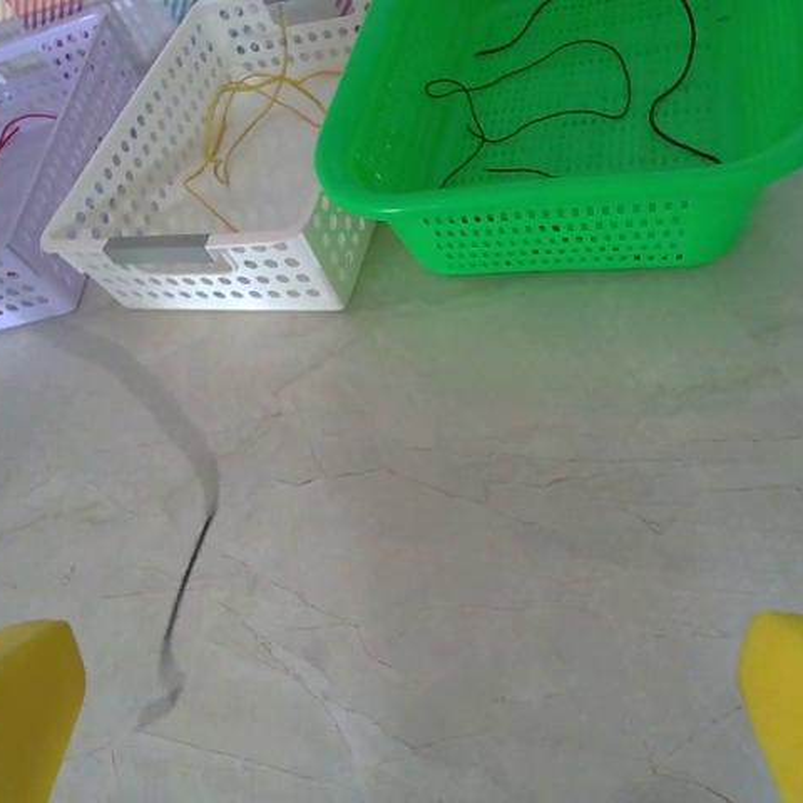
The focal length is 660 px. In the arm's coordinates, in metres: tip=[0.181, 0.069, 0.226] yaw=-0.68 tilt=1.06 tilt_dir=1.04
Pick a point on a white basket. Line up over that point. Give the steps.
White basket: at (204, 251)
Spot straight below the gripper: (546, 771)
Offset right in the image ≈ -0.160 m
Offset up in the image ≈ 0.266 m
Image right, in the arm's axes = (cos(yaw), sin(yaw)) = (cos(-0.68), sin(-0.68)) = (0.778, -0.629)
Image up, in the arm's axes = (-sin(yaw), cos(yaw)) = (0.629, 0.778)
Move = offset right × image right + offset up × image up = -0.160 × (0.778, -0.629) + 0.266 × (0.629, 0.778) = (0.043, 0.308) m
Target = tip + move = (0.181, 0.069) + (0.043, 0.308) = (0.224, 0.377) m
Distance to move = √(0.043² + 0.308²) = 0.311 m
Lined up to begin with (within 0.02 m)? 0.311 ≥ 0.02, so no
